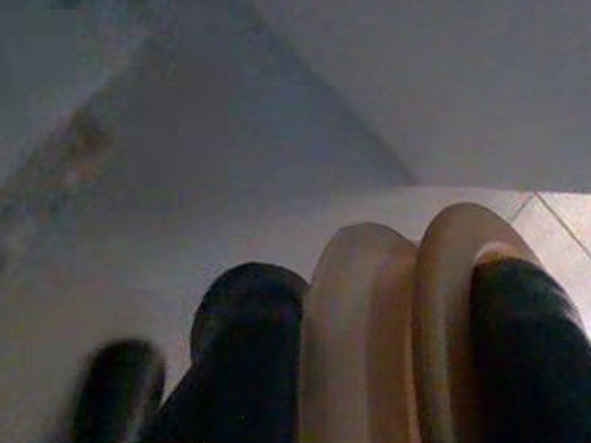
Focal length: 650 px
**Question:** Is pixel (181, 72) or pixel (444, 308) the nearer one?
**Answer:** Pixel (444, 308) is in front.

**Question:** Could you estimate how far the tan-lidded jar near (396, 424) is from the camera? I need it in mm. No need to be exact.
**Answer:** Roughly 67 millimeters.

**Question:** In this image, which is closer: pixel (531, 345) or pixel (29, 207)?
**Answer:** Pixel (531, 345) is the nearer one.

**Question:** From this vantage point, how far off is pixel (96, 186)? I need it in mm. No need to be exact.
**Answer:** 604 millimeters.

**Question:** In this picture, how far from the camera is pixel (356, 367)? I need it in mm. No need to be exact.
**Answer:** Approximately 73 millimeters.

